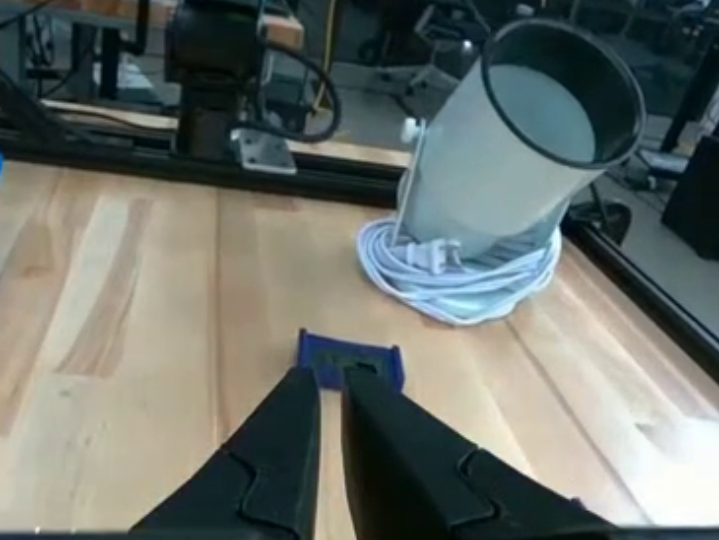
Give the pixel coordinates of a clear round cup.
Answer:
[521, 150]

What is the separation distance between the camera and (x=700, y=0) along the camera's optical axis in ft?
12.87

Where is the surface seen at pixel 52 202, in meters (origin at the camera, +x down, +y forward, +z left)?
(-0.054, 0.484, 0.242)

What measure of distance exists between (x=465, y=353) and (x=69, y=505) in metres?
0.27

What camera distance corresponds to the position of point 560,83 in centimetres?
45.4

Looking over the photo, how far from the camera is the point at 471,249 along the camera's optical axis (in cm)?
48.0

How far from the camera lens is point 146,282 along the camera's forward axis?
413 millimetres

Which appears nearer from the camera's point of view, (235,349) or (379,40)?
(235,349)

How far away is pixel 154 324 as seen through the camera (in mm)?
376

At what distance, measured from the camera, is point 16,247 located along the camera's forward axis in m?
0.41

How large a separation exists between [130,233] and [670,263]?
3.14 metres

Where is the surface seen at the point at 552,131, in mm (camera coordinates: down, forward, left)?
(-94, 461, -130)

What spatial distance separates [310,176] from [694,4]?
4.12 meters

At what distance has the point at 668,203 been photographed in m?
3.55

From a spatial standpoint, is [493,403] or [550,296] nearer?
[493,403]

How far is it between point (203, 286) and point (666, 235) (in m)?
3.50

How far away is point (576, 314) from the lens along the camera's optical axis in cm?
52.1

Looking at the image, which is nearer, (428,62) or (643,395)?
(643,395)
